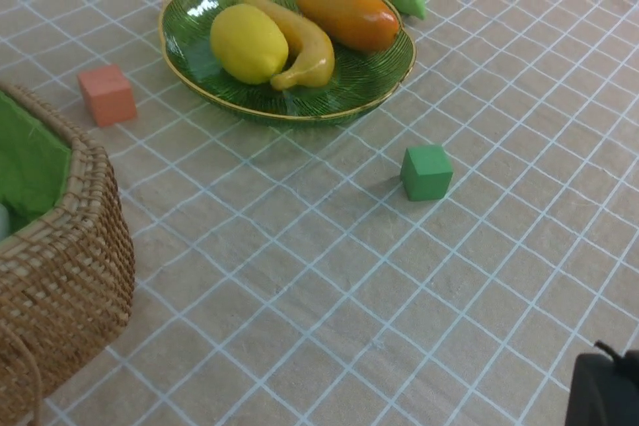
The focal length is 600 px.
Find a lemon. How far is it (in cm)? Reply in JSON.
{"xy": [249, 45], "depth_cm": 56.2}
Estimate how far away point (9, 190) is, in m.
0.416
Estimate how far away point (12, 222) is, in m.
0.419
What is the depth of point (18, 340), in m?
0.331
